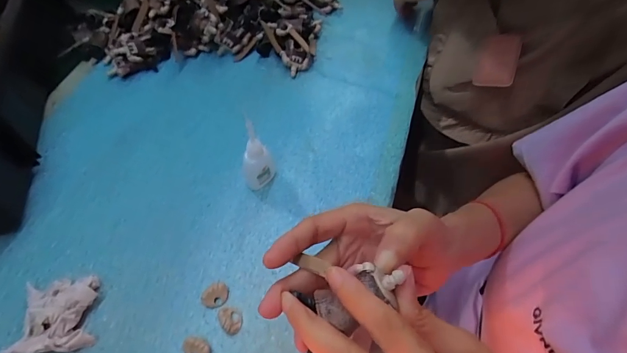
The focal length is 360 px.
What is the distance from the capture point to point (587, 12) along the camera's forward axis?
338 millimetres

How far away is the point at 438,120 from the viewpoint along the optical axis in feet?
1.72

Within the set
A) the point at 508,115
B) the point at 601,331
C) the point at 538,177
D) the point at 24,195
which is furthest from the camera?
the point at 508,115

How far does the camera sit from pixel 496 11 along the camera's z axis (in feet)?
1.22

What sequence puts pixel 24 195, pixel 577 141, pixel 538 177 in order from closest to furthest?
pixel 577 141 < pixel 538 177 < pixel 24 195

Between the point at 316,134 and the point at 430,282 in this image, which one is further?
the point at 316,134

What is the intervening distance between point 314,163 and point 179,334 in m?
0.21

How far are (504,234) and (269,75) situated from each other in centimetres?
33.8

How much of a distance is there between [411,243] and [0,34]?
515 millimetres

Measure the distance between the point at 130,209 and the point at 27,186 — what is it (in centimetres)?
11.3

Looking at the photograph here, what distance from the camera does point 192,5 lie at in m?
0.49

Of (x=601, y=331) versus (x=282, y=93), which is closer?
(x=601, y=331)

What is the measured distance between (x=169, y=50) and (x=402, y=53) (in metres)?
0.32

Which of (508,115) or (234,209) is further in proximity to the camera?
(508,115)

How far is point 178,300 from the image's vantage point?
1.102 feet

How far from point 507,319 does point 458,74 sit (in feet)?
0.95

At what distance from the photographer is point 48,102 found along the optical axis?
0.45m

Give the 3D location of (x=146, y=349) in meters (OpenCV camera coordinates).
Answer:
(-0.145, 0.149, 0.314)

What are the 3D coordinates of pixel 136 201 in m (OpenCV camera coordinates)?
(-0.187, 0.027, 0.385)

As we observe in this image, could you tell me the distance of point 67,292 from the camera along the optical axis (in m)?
0.31

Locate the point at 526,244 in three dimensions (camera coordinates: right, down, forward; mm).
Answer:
(175, 56, 297)

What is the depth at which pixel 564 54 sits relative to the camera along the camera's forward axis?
36.2 centimetres

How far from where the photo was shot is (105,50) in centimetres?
48.3
